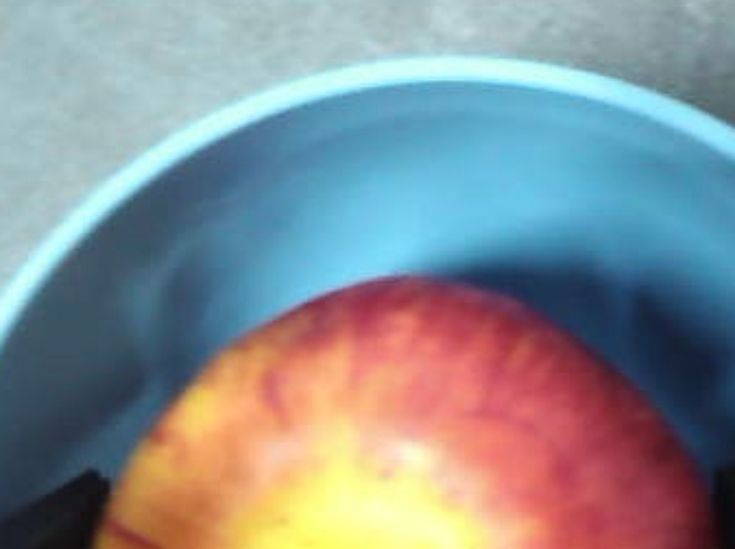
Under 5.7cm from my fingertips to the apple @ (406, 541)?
Yep.
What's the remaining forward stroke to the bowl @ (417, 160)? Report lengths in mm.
About 23mm.
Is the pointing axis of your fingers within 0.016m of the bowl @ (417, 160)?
Nope.
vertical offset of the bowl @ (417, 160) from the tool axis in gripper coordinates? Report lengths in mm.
38mm up.
